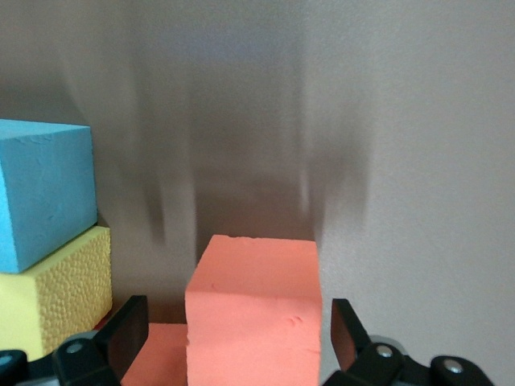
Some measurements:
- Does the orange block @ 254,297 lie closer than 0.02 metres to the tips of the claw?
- No.
